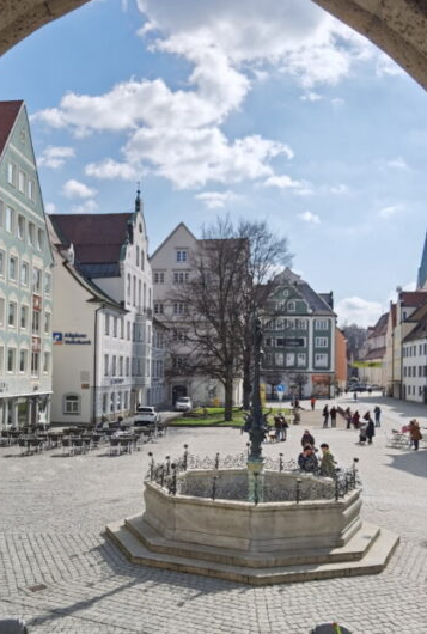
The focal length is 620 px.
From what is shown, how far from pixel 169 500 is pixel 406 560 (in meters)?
4.46

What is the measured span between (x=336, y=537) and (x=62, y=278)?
31.7 metres

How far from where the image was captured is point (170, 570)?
33.6ft

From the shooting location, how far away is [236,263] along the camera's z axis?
43589mm

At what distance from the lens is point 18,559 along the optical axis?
10664 millimetres

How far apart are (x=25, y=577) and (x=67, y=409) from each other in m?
29.5

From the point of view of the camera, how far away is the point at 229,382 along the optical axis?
41.3 metres

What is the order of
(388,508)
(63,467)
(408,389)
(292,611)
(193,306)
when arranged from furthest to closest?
(408,389) > (193,306) > (63,467) > (388,508) > (292,611)

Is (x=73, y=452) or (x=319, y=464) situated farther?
(x=73, y=452)

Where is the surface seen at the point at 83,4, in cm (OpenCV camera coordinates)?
(-43, -102, 211)

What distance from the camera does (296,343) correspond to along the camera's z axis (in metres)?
78.3

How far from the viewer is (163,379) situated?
58171 mm

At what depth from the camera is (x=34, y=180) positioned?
3574 cm

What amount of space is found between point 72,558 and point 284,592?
3.92 metres

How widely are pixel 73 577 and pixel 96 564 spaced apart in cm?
73

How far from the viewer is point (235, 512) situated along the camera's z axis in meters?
10.6

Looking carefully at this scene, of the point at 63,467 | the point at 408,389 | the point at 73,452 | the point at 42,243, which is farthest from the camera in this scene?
the point at 408,389

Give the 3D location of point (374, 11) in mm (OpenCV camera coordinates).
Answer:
(499, -943, 2036)

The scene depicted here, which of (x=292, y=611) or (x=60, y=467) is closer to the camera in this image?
(x=292, y=611)

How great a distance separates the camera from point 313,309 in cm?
7985

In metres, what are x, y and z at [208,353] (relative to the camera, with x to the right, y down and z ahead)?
(-0.39, 2.69, 43.38)

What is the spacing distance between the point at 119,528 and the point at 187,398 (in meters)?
44.6
